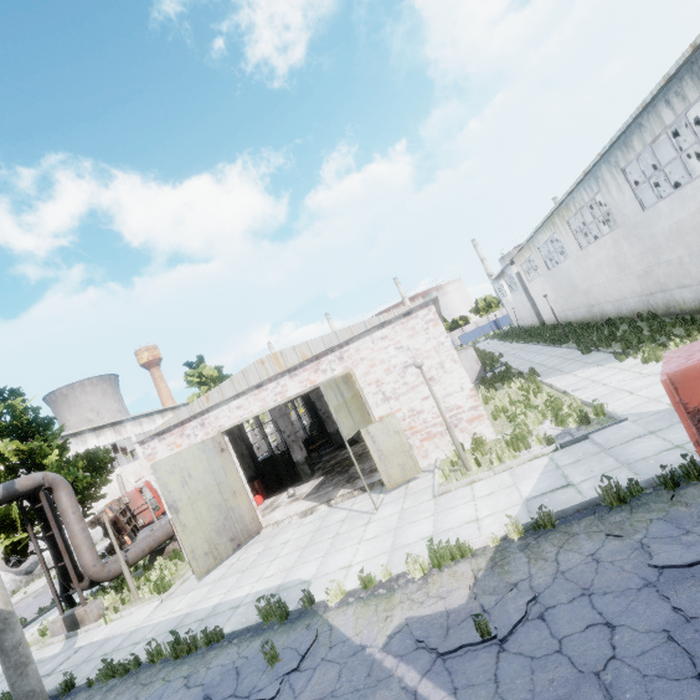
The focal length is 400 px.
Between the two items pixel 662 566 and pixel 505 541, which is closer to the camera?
pixel 662 566

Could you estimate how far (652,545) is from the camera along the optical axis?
524cm

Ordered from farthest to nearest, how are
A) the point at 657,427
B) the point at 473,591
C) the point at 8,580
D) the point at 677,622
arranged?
the point at 8,580
the point at 657,427
the point at 473,591
the point at 677,622

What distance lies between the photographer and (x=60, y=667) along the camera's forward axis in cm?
1118

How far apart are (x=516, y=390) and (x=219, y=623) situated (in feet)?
48.2

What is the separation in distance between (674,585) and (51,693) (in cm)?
1287

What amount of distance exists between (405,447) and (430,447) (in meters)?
1.32

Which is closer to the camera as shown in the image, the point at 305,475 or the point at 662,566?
the point at 662,566

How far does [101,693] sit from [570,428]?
1237 centimetres

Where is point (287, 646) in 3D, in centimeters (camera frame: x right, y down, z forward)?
(-106, 507, 695)

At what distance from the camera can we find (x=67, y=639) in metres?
13.2

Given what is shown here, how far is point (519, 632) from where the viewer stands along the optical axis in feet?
16.2

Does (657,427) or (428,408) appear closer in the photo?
(657,427)

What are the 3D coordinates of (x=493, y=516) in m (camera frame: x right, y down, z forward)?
(2.91, 3.37, 8.00)

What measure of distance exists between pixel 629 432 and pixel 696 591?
5.07m

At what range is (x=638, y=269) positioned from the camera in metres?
19.1

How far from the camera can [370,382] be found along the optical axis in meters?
13.7

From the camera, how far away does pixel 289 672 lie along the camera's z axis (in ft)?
20.7

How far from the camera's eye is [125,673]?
8879mm

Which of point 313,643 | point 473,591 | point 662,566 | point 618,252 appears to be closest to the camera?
point 662,566

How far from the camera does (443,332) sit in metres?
13.1

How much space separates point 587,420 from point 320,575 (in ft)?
25.4

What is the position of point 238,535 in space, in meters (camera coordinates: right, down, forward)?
(-3.83, 6.46, 14.09)
